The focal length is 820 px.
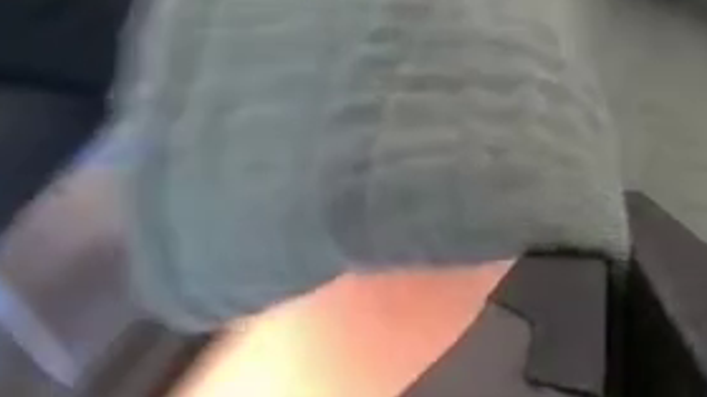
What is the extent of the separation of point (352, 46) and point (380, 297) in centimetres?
13.2

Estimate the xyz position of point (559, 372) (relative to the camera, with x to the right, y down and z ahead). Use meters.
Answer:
(0.016, 0.013, 0.062)

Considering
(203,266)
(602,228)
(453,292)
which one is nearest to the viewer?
(602,228)

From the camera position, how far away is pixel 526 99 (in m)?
0.10

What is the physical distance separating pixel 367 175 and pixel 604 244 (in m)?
0.04

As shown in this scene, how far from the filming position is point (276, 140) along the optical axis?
0.12 metres

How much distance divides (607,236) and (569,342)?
23 mm

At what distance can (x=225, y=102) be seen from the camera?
0.420 feet

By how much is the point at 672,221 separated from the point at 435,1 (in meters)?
0.05

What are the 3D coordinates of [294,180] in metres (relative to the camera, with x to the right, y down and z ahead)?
(-0.008, -0.003, 0.120)

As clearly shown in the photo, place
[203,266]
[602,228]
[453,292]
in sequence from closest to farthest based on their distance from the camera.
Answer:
[602,228] → [203,266] → [453,292]

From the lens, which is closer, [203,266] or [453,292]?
[203,266]

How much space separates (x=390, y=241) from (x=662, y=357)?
0.137ft

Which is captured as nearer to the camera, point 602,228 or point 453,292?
point 602,228

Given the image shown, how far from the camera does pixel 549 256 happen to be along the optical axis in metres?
0.08

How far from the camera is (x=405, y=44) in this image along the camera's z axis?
0.12 meters

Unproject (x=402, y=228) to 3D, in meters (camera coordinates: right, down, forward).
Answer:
(0.006, 0.004, 0.106)

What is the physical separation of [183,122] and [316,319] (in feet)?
0.39

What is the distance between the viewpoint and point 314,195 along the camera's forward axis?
117mm

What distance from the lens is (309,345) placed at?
23.6 cm

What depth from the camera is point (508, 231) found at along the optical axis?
9.4 centimetres

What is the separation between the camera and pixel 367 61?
0.383ft
